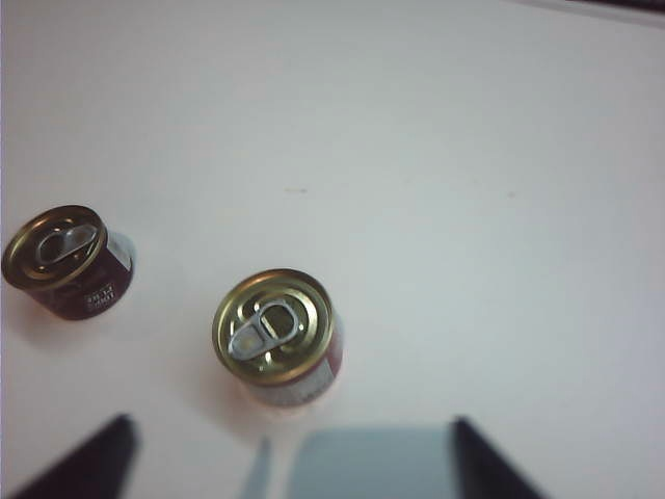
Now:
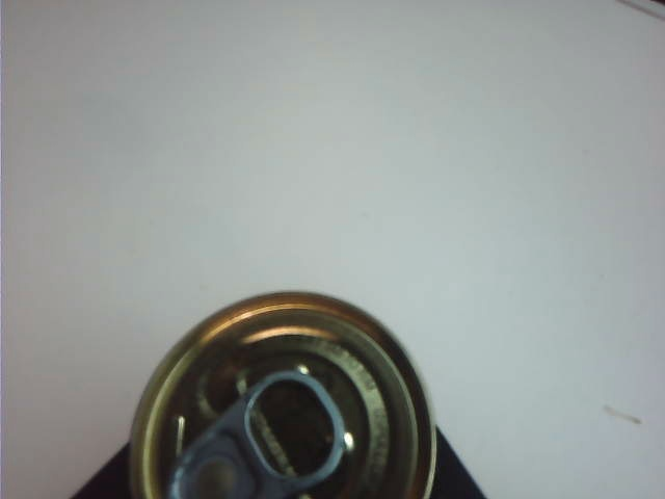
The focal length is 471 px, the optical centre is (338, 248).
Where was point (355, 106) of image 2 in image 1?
[135, 83]
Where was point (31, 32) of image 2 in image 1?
out of view
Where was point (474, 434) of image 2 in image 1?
[206, 233]
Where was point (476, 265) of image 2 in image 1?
[212, 150]
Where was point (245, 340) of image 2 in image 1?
moved
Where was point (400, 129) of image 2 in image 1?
[165, 88]
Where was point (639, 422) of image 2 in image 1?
[301, 200]
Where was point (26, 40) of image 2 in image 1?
out of view
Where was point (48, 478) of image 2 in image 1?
out of view
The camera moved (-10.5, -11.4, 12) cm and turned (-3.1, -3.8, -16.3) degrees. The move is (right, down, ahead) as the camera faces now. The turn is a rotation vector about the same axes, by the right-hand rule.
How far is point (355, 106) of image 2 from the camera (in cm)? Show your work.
Match in image 1: (135, 83)
Lens distortion: small
Corrected for the turn = (135, 83) rotated by (3.1, 3.8, 16.3) degrees = (224, 12)
Shift in x = 224 - 355 = -131 px
Pixels from centre = 224 - 338 = -114 px
Depth = (focal length * move right - pixels from centre * move ahead) / shift = (471 * (-10.5) - (-114) * 12) / (-131) = (-4945.5 - (-1368)) / (-131) = -3577.5 / (-131) = 27.3 cm
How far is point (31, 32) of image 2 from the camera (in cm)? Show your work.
Match in image 1: out of view, so can't triangulate
Depth by eye ~ 33.0 cm
